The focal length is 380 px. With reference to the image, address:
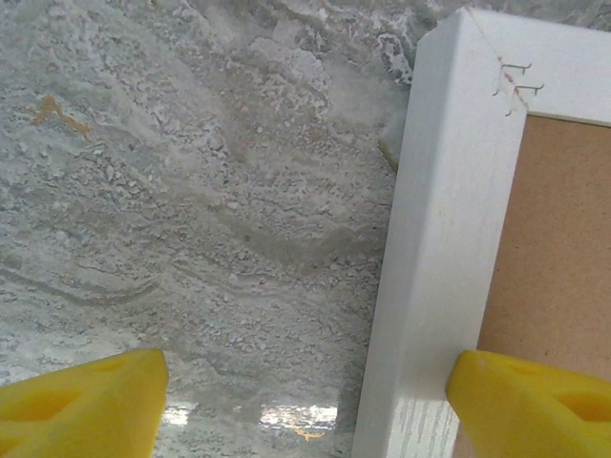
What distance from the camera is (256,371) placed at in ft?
0.368

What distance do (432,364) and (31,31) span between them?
126 millimetres

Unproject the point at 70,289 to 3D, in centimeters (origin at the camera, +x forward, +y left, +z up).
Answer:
(10.3, 6.6, -1.7)

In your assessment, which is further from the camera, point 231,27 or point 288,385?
point 288,385

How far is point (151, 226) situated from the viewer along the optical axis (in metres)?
0.101

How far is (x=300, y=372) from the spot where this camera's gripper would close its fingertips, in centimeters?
2.3

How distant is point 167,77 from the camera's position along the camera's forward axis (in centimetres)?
9.4

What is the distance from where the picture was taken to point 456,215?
0.270 ft

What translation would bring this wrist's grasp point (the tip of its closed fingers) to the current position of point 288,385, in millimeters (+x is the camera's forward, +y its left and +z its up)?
(21, 8, -12)

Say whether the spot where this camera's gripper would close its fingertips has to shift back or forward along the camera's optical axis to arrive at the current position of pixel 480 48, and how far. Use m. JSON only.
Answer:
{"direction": "back", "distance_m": 0.017}

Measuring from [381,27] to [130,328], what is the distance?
10.7cm

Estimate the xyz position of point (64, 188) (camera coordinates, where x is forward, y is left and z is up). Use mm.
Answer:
(97, 64, 11)

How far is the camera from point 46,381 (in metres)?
0.072

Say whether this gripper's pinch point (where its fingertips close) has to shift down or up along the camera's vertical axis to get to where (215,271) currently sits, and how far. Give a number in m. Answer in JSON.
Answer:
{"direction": "up", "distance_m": 0.023}

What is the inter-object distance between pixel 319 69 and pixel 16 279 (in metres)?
0.099

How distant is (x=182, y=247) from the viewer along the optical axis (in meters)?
0.103

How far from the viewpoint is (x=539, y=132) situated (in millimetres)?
86

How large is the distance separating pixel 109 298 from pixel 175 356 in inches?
0.98

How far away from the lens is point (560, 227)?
9.3 centimetres

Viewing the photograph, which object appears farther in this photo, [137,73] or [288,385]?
[288,385]

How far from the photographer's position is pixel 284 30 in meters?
0.095

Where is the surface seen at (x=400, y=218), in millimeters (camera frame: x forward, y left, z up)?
(97, -23, 3)

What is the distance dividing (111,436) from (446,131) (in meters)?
0.090

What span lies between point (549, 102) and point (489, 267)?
38 millimetres
